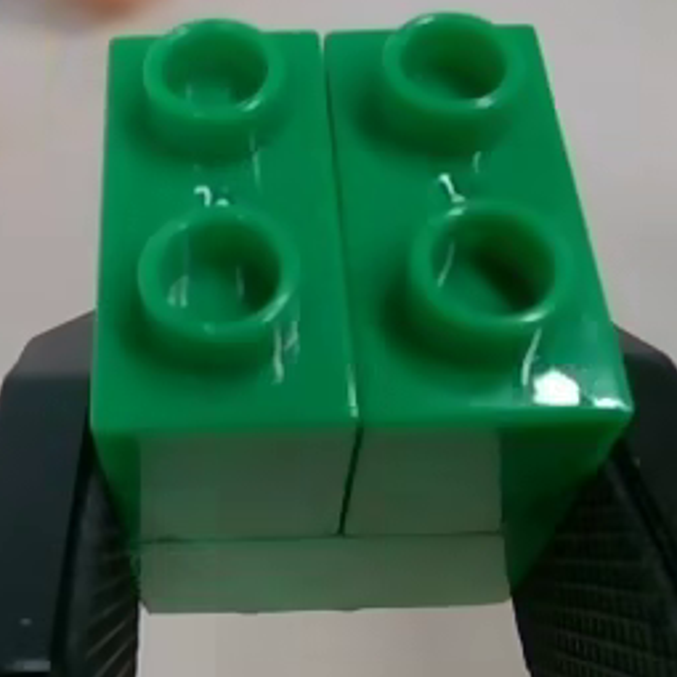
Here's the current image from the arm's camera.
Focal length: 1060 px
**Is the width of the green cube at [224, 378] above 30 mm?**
nope

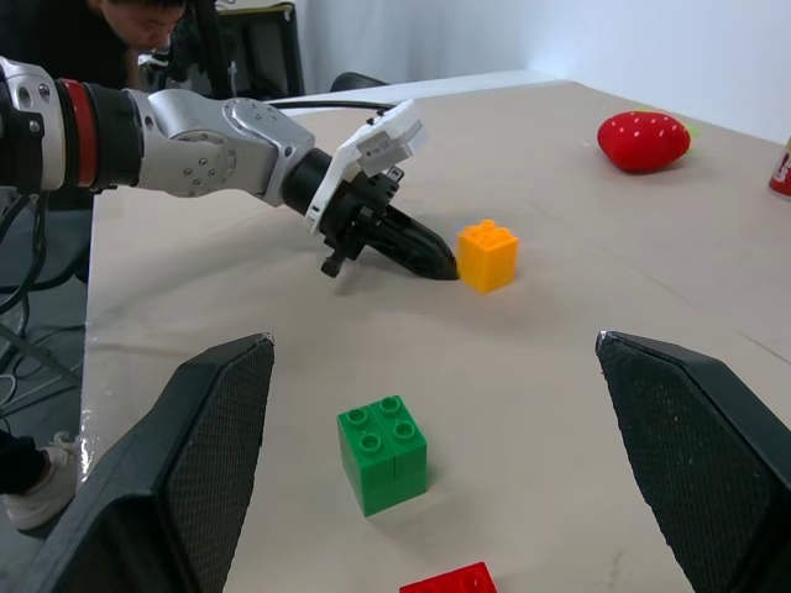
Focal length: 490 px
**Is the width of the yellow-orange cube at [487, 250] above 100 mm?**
nope

